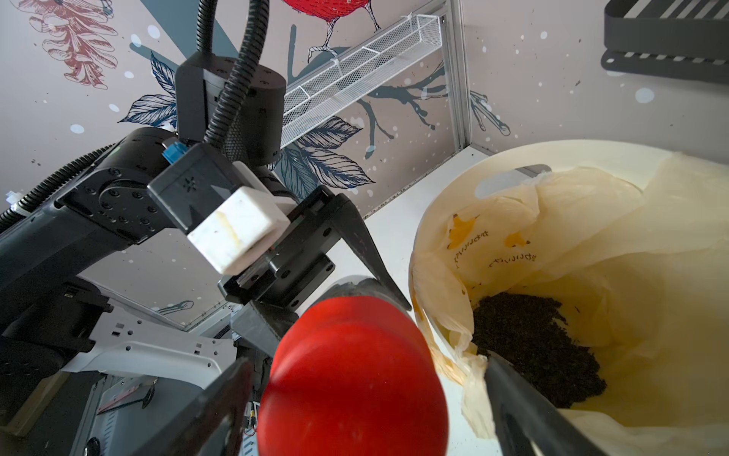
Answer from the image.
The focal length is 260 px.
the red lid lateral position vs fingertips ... left: 0.4 cm
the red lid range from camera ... 7.7 cm
